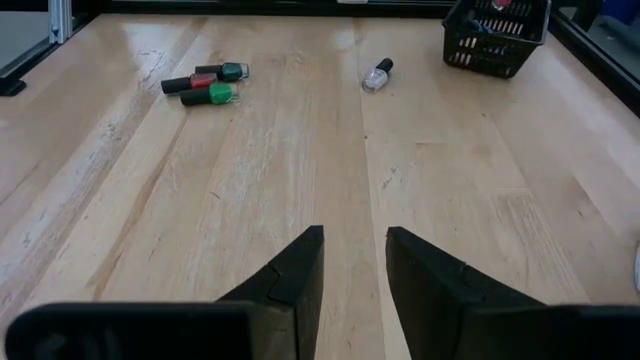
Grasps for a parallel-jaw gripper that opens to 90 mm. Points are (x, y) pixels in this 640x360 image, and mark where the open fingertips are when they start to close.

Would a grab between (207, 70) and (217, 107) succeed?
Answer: Yes

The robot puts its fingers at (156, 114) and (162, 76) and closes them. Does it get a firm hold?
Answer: No

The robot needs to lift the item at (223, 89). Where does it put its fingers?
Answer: [[167, 102], [249, 99]]

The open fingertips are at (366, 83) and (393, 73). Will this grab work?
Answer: No

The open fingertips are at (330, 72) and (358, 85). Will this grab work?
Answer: No

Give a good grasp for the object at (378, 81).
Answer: [[367, 69], [393, 87]]

